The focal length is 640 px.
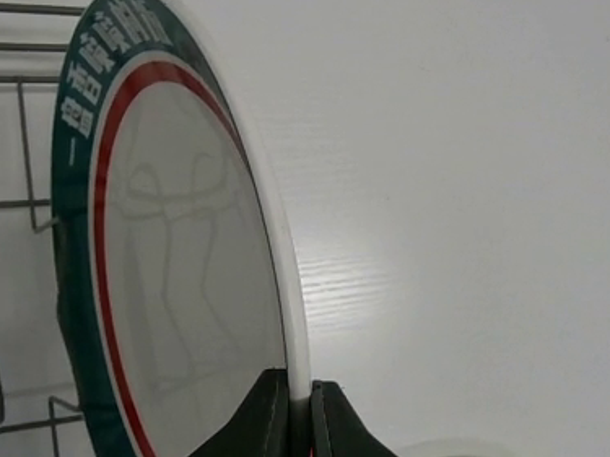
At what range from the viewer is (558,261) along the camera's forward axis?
0.447 metres

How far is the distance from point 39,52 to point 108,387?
19.2cm

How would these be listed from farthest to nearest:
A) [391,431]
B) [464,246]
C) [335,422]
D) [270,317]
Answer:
1. [464,246]
2. [391,431]
3. [270,317]
4. [335,422]

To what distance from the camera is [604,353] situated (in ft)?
1.485

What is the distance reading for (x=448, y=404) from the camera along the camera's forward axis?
0.405 m

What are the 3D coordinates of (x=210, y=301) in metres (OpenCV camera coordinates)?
(-0.028, 0.022, 0.187)

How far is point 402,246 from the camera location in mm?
406

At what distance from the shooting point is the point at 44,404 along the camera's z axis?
0.326 m

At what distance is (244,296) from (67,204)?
0.113 meters

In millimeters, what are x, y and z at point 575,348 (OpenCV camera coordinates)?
(191, 85, 444)

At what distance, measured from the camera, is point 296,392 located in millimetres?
125

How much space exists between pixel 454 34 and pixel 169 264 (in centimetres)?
30.6

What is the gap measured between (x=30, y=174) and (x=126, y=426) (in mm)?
160

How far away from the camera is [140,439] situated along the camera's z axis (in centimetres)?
23.3

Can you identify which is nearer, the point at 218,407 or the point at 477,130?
the point at 218,407

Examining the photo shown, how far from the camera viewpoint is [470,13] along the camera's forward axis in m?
0.442

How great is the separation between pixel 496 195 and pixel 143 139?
293mm

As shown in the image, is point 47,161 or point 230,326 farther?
point 47,161

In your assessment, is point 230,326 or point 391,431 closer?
point 230,326

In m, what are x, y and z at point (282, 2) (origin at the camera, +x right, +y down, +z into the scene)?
(-0.014, -0.133, 0.396)

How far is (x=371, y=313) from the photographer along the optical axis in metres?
0.394

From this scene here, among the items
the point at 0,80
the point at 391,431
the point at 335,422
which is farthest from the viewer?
the point at 391,431

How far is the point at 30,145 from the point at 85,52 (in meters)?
0.143
